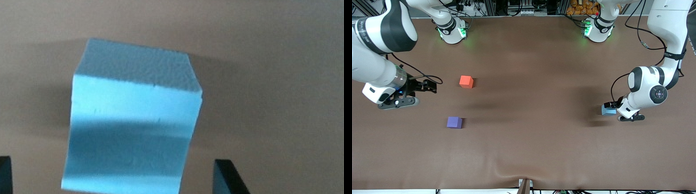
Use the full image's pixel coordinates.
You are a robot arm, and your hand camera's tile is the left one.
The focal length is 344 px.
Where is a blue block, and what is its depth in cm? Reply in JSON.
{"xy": [132, 116], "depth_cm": 14.8}
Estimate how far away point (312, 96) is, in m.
0.212
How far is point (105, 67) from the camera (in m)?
0.157
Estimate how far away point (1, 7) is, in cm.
19.5
